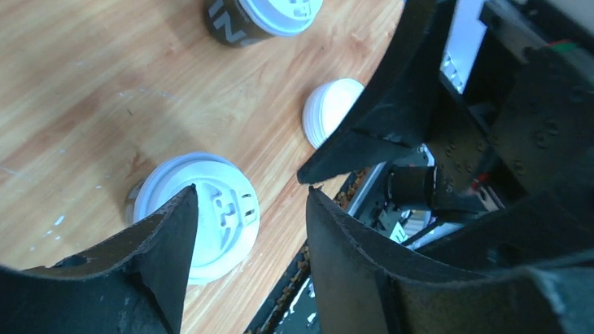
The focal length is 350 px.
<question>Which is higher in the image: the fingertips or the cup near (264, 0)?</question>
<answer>the cup near (264, 0)</answer>
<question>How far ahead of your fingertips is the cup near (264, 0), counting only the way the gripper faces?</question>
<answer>7.4 in</answer>
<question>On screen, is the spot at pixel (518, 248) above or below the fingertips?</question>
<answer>below</answer>
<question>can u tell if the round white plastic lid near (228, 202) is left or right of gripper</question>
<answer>left</answer>
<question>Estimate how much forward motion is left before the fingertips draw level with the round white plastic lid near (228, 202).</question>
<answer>1.8 in</answer>
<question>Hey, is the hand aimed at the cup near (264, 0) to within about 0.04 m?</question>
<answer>yes</answer>
